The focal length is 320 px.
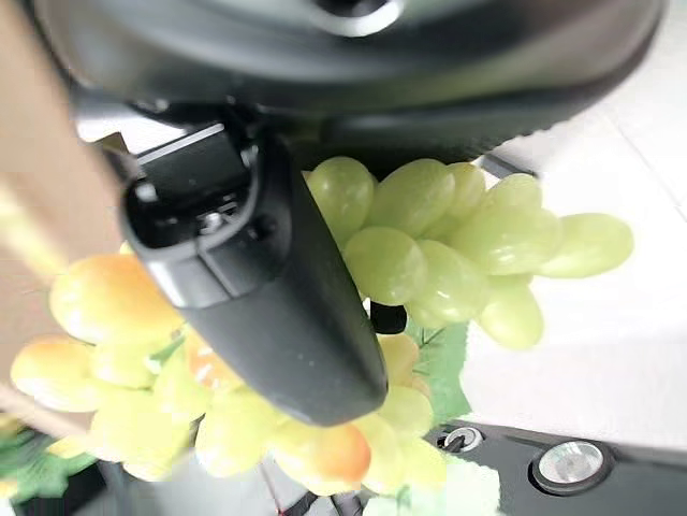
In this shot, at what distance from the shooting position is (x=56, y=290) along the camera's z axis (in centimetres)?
7.2

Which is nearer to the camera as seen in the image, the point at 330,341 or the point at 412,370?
the point at 330,341

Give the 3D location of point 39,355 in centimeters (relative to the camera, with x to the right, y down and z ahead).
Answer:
(-8.9, 2.5, 9.6)

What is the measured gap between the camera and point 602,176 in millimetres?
566

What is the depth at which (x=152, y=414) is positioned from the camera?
95mm

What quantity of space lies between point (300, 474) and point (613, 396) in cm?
90.0

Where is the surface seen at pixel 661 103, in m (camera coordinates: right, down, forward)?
(0.483, -0.248, 0.469)

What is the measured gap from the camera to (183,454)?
0.107 metres

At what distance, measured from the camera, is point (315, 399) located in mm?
71

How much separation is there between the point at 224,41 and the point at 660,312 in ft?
2.655

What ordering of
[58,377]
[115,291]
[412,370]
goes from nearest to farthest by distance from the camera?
[115,291]
[58,377]
[412,370]

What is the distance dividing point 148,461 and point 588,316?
2.732ft

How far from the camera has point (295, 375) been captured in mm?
64

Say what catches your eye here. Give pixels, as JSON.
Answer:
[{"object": "green leaf", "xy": [444, 371]}]

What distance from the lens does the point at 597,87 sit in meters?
0.062

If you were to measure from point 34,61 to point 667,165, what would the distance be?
2.458ft

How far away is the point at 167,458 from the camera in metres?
0.101

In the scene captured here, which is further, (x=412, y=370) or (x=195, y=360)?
(x=412, y=370)
